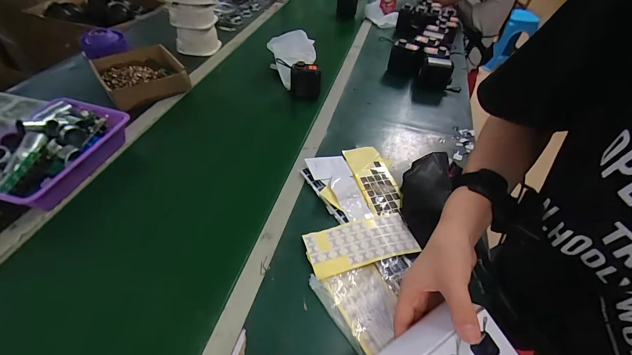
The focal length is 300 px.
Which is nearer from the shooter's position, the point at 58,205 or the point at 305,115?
the point at 58,205

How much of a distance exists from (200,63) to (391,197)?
0.85 m

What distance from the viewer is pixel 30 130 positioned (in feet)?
2.01

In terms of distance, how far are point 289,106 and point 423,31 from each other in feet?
1.90

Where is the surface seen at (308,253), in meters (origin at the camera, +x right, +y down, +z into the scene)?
(-0.013, 0.140, 0.545)

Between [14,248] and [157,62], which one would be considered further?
[157,62]

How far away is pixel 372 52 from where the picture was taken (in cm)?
113.2

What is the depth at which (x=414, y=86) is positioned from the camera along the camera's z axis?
3.116 feet

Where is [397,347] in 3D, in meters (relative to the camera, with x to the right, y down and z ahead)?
(0.077, 0.160, 0.279)

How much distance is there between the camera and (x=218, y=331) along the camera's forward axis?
0.46 m

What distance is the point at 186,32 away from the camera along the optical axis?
1.02m

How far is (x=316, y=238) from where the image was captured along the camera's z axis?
566 mm

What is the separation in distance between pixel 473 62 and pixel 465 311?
1650 millimetres

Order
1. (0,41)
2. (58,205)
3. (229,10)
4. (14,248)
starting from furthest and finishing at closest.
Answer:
(0,41)
(229,10)
(58,205)
(14,248)

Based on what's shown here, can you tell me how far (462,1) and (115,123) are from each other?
4.898 ft

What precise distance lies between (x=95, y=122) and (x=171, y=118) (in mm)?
204

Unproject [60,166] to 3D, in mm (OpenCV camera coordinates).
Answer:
(-495, -21, 574)

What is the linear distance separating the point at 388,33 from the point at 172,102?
91.0 cm

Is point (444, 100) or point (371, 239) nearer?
point (371, 239)

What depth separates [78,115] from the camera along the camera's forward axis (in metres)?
0.67

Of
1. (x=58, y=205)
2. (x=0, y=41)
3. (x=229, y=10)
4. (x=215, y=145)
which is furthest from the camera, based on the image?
(x=0, y=41)

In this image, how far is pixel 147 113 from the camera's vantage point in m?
0.79

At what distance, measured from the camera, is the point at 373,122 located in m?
0.84
